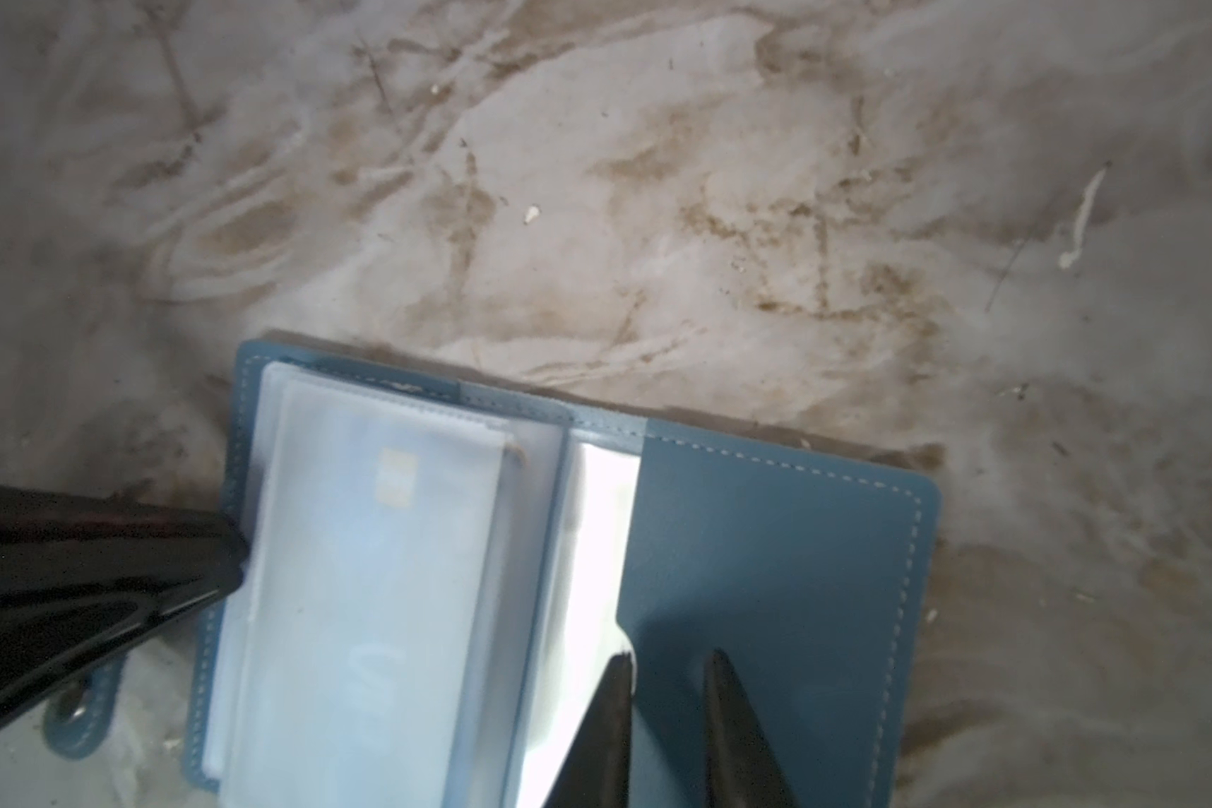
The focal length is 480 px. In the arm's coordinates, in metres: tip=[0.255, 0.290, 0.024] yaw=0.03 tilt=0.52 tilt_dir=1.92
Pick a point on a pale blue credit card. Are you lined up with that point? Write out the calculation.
Pale blue credit card: at (395, 479)
Where the gripper would land: (675, 668)
Error right in the picture ≈ -0.060 m
Error up in the picture ≈ 0.037 m
Picture right, in the arm's axes = (cos(yaw), sin(yaw)) = (cos(0.03), sin(0.03)) = (1.000, 0.030)
Picture up, in the arm's axes = (-sin(yaw), cos(yaw)) = (-0.030, 1.000)
Move = error right × picture right + error up × picture up = -0.060 × (1.000, 0.030) + 0.037 × (-0.030, 1.000) = (-0.061, 0.035) m
New position = tip + move = (0.255, 0.290) + (-0.061, 0.035) = (0.194, 0.325) m
Distance to move = √((-0.061)² + 0.035²) = 0.070 m
Lined up (within 0.02 m)? 0.070 ≥ 0.02, so no
